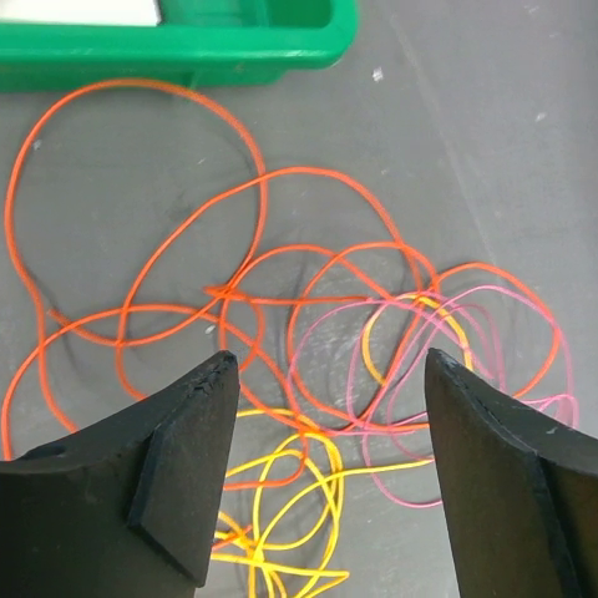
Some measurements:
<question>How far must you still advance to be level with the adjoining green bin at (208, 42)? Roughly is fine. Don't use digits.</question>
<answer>nine centimetres</answer>
